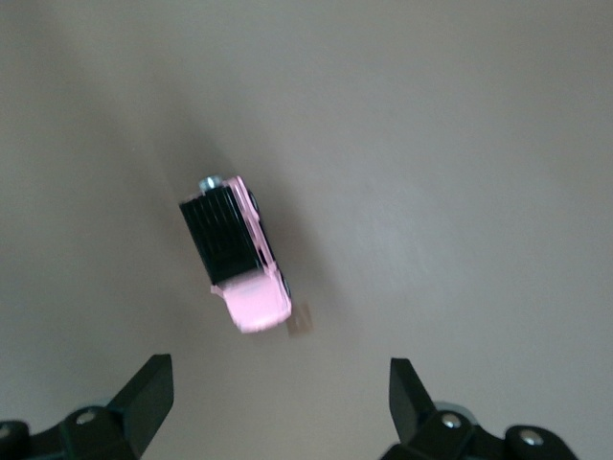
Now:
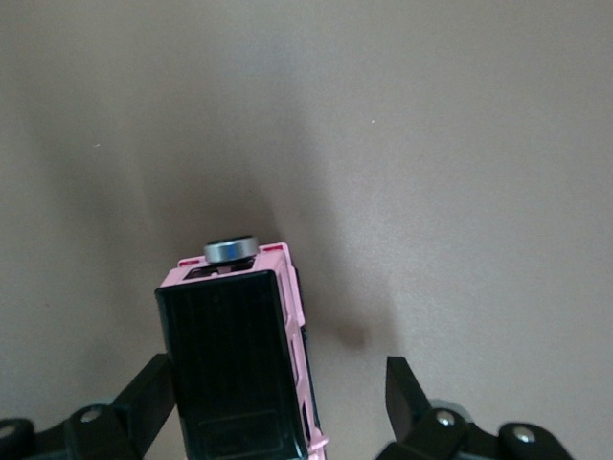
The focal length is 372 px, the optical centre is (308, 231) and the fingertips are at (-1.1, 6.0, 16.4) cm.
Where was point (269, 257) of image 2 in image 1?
[229, 182]
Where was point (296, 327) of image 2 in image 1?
[252, 216]
